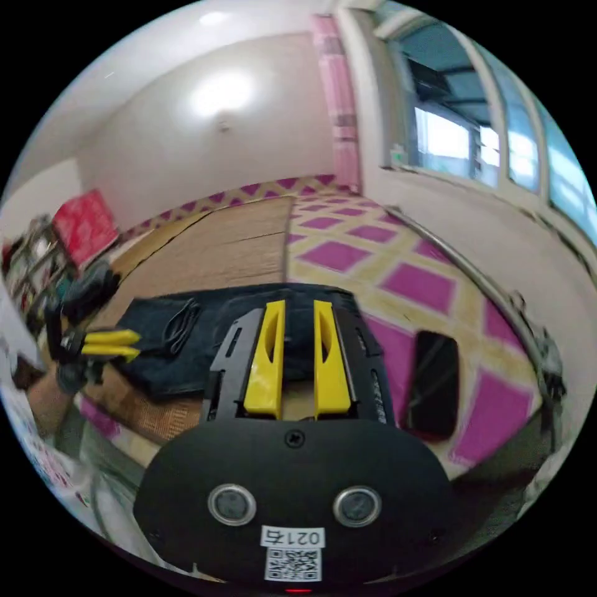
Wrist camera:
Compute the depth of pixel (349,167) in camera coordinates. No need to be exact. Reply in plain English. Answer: It's roughly 1064 mm from the lens.
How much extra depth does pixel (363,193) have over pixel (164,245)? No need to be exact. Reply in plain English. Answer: About 276 mm further away.
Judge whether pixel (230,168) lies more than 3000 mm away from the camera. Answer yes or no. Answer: no
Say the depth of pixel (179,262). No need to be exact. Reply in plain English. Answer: Close to 620 mm.
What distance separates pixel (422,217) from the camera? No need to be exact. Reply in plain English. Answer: 575 mm.
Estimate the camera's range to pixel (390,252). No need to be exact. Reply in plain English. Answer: Somewhere near 477 mm.
